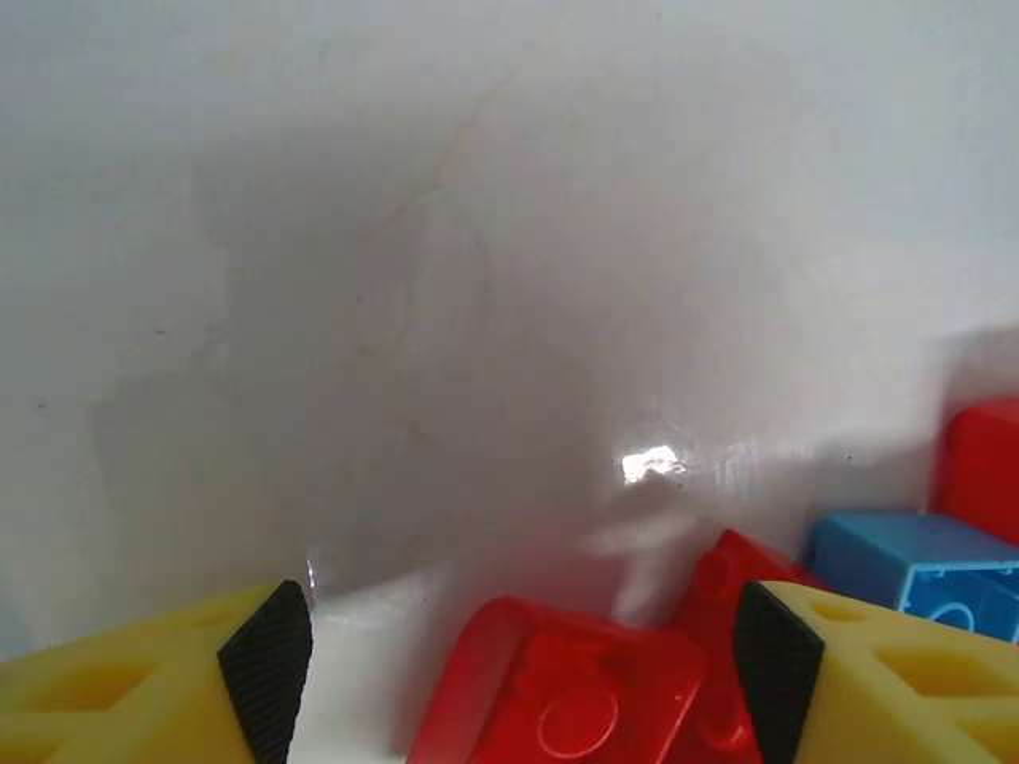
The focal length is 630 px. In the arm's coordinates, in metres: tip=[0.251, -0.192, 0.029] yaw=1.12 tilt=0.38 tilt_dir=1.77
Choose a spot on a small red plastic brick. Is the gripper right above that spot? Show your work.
Small red plastic brick: pixel (550, 685)
Spot straight below the gripper: (520, 614)
Offset right in the image ~ 0.003 m
Offset up in the image ~ -0.008 m
Image right, in the arm's axes = (cos(yaw), sin(yaw)) = (cos(1.12), sin(1.12)) = (0.436, 0.900)
Image up, in the arm's axes = (-sin(yaw), cos(yaw)) = (-0.900, 0.436)
Move = offset right * image right + offset up * image up = 0.003 * (0.436, 0.900) + (-0.008) * (-0.900, 0.436) = (0.009, -0.001) m
Goal = tip + move = (0.251, -0.192) + (0.009, -0.001) = (0.260, -0.193) m
Distance to move = sqrt(0.009**2 + (-0.001)**2) = 0.009 m
Lined up (within 0.02 m)? 0.009 < 0.02, so yes
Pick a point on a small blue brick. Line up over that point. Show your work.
Small blue brick: pixel (929, 565)
Spot straight below the gripper: (520, 614)
Offset right in the image ~ 0.070 m
Offset up in the image ~ 0.000 m
Image right, in the arm's axes = (cos(yaw), sin(yaw)) = (cos(1.12), sin(1.12)) = (0.436, 0.900)
Image up, in the arm's axes = (-sin(yaw), cos(yaw)) = (-0.900, 0.436)
Move = offset right * image right + offset up * image up = 0.070 * (0.436, 0.900) + 0.000 * (-0.900, 0.436) = (0.031, 0.063) m
Goal = tip + move = (0.251, -0.192) + (0.031, 0.063) = (0.282, -0.129) m
Distance to move = sqrt(0.031**2 + 0.063**2) = 0.070 m
Lined up before the move (within 0.02 m)? 0.070 >= 0.02, so no
